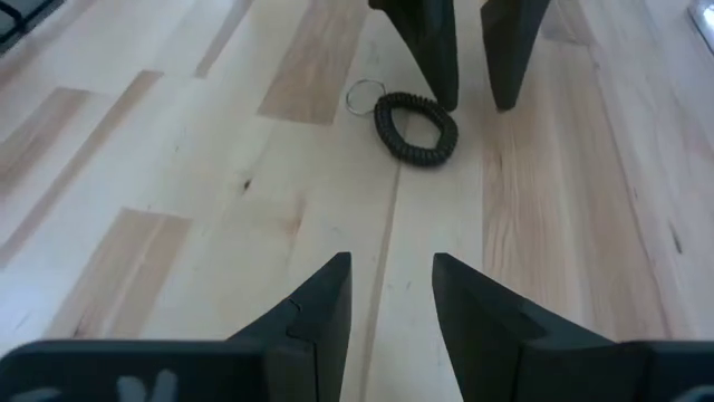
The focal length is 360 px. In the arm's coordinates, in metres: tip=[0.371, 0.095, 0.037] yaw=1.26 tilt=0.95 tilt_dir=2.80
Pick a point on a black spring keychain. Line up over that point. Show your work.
Black spring keychain: pixel (415, 155)
Where the gripper would land: (378, 315)
Offset right in the image ≈ 0.021 m
Offset up in the image ≈ 0.082 m
Image right, in the arm's axes = (cos(yaw), sin(yaw)) = (cos(1.26), sin(1.26)) = (0.306, 0.952)
Image up, in the arm's axes = (-sin(yaw), cos(yaw)) = (-0.952, 0.306)
Move = offset right × image right + offset up × image up = 0.021 × (0.306, 0.952) + 0.082 × (-0.952, 0.306) = (-0.072, 0.045) m
Target = tip + move = (0.371, 0.095) + (-0.072, 0.045) = (0.299, 0.140) m
Distance to move = √((-0.072)² + 0.045²) = 0.085 m
Lined up already (within 0.02 m)? 0.085 ≥ 0.02, so no
